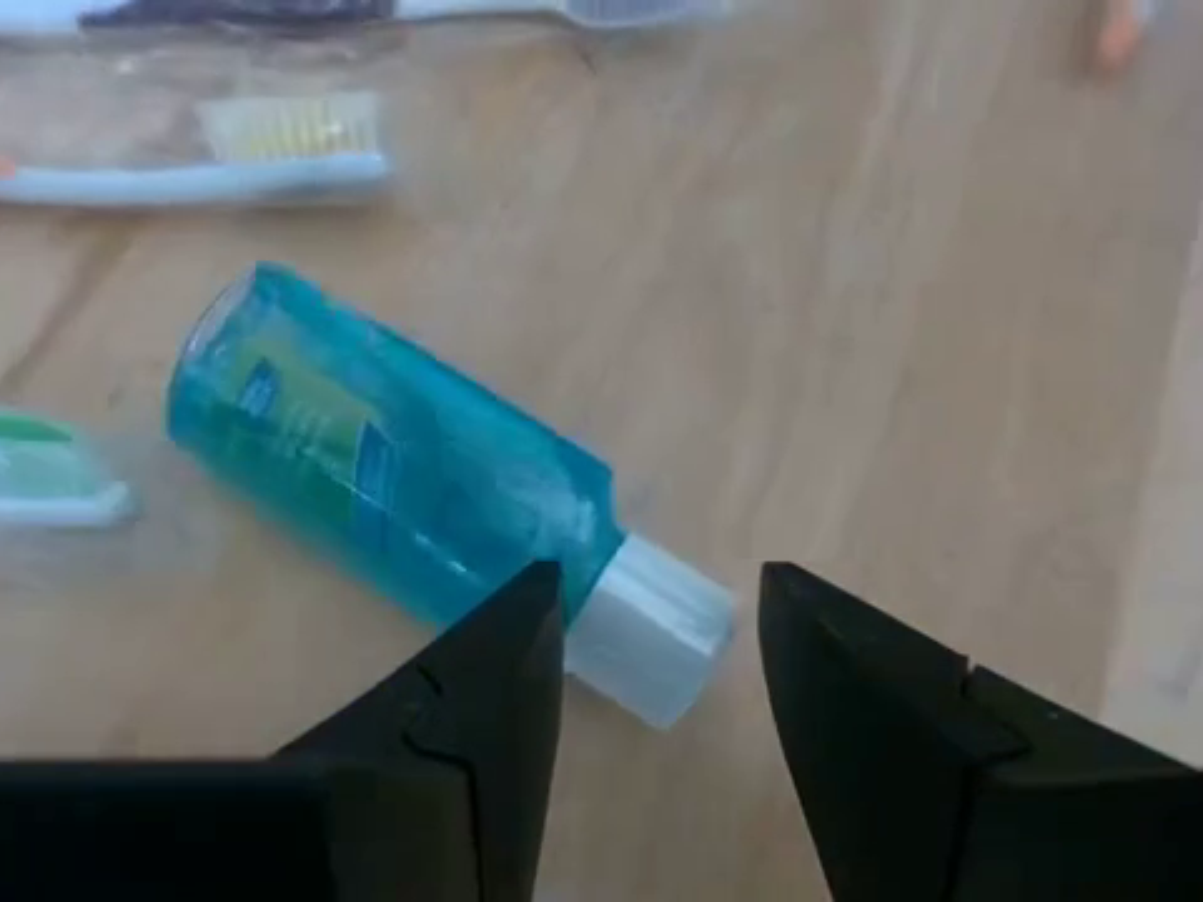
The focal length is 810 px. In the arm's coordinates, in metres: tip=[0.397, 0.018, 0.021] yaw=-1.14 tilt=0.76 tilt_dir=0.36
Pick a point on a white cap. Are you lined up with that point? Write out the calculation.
White cap: at (657, 630)
Where the gripper would land if lowered straight down: (653, 601)
Error right in the picture ≈ 0.001 m
Error up in the picture ≈ -0.004 m
Picture right, in the arm's axes = (cos(yaw), sin(yaw)) = (cos(-1.14), sin(-1.14)) = (0.418, -0.909)
Picture up, in the arm's axes = (-sin(yaw), cos(yaw)) = (0.909, 0.418)
Move = error right × picture right + error up × picture up = 0.001 × (0.418, -0.909) + (-0.004) × (0.909, 0.418) = (-0.003, -0.003) m
New position = tip + move = (0.397, 0.018) + (-0.003, -0.003) = (0.394, 0.015) m
Length of the move = √((-0.003)² + (-0.003)²) = 0.004 m
Lined up (within 0.02 m)? 0.004 < 0.02, so yes
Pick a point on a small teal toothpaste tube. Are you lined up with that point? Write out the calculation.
Small teal toothpaste tube: at (379, 477)
Where the gripper would land if lowered straight down: (653, 601)
Error right in the picture ≈ -0.039 m
Error up in the picture ≈ 0.018 m
Picture right, in the arm's axes = (cos(yaw), sin(yaw)) = (cos(-1.14), sin(-1.14)) = (0.418, -0.909)
Picture up, in the arm's axes = (-sin(yaw), cos(yaw)) = (0.909, 0.418)
Move = error right × picture right + error up × picture up = -0.039 × (0.418, -0.909) + 0.018 × (0.909, 0.418) = (0.000, 0.043) m
New position = tip + move = (0.397, 0.018) + (0.000, 0.043) = (0.397, 0.061) m
Length of the move = √(0.000² + 0.043²) = 0.043 m
Lined up (within 0.02 m)? 0.043 ≥ 0.02, so no
